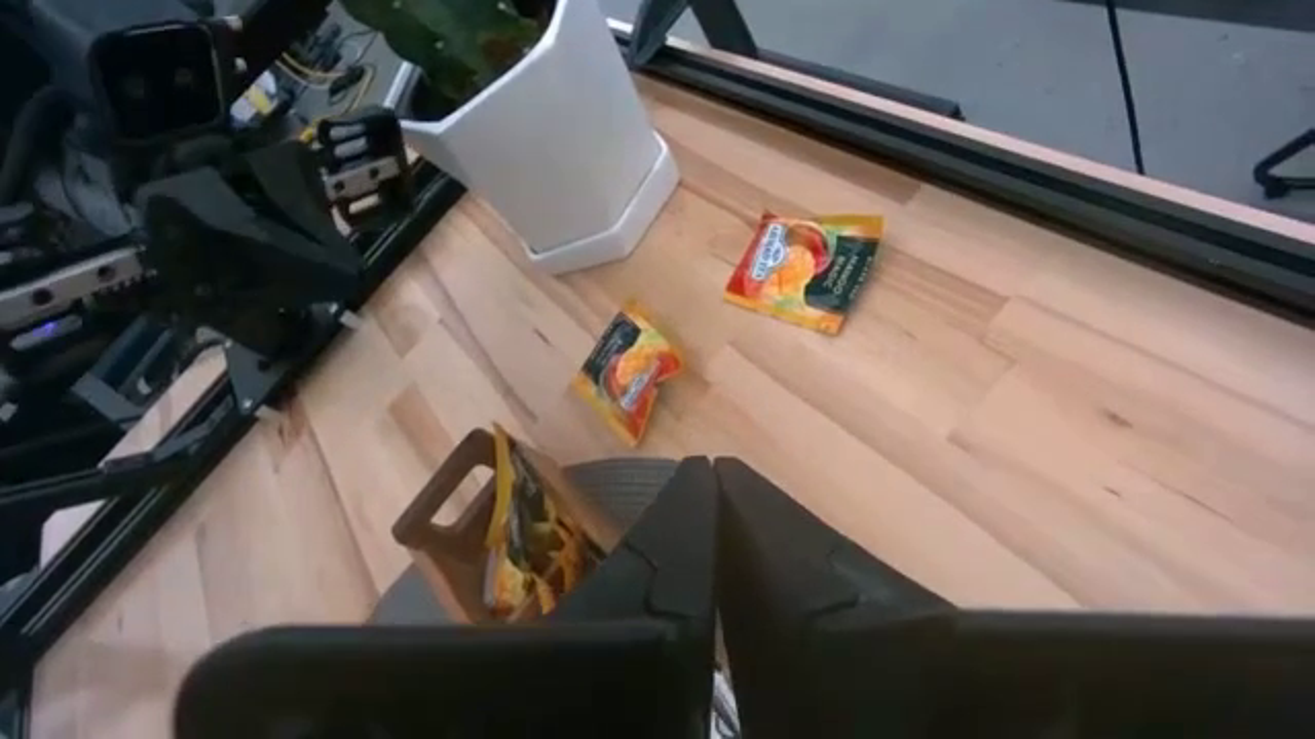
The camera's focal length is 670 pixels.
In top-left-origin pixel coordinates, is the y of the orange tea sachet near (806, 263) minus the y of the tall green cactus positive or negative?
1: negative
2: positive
2
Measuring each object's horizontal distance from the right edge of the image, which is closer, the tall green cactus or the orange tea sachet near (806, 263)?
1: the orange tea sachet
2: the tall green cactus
1
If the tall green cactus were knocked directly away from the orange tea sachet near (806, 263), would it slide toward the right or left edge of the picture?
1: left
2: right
1
